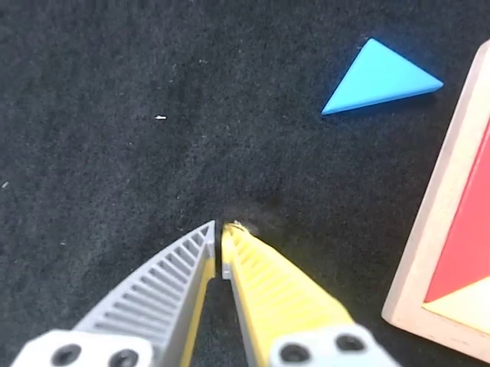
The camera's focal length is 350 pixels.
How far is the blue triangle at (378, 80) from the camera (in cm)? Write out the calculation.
Physical span ~ 2.5 cm
Endpoints: (369, 40), (383, 102)
Span in the image = sqrt((383 - 369)**2 + (102 - 40)**2) = 64 px
Distance from the camera = focal length * physical span / span in the image = 350 * 2.5 / 64 = 13.7 cm
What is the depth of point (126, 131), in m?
0.144
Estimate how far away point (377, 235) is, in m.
0.140
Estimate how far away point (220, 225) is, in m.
0.141
